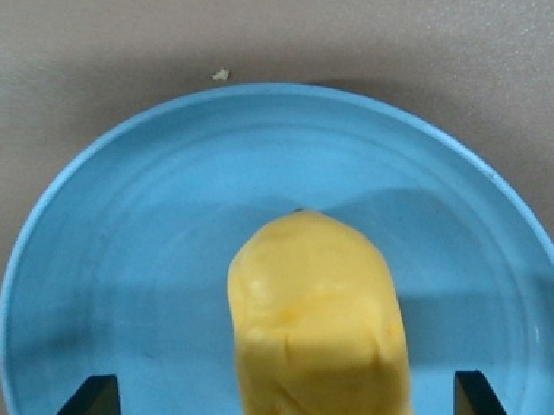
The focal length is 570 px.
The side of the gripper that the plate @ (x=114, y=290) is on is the left.
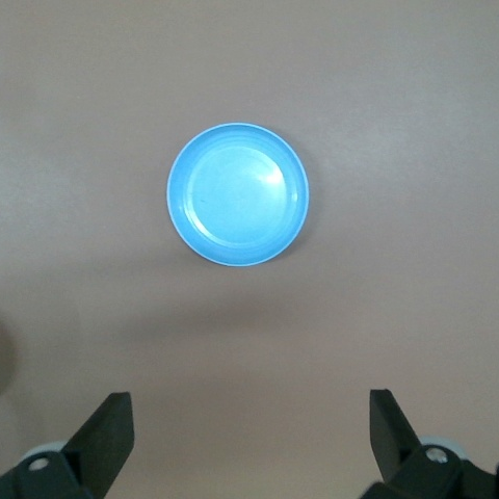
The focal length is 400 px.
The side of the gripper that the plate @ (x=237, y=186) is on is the left.
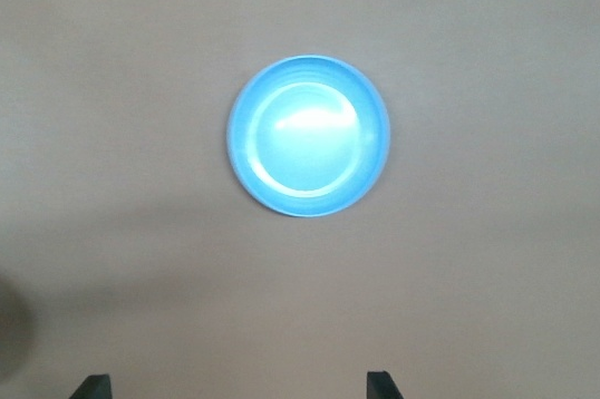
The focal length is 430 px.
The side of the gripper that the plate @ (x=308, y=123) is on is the right.
